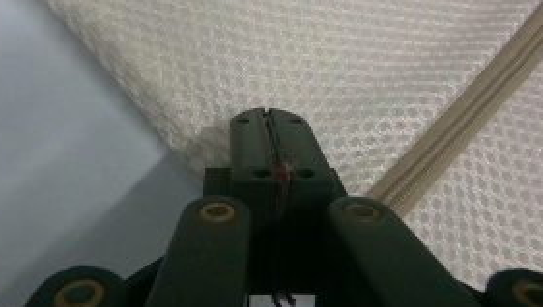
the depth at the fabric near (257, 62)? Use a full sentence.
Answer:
The z-distance from the camera to the fabric near (257, 62) is 4.6 in.
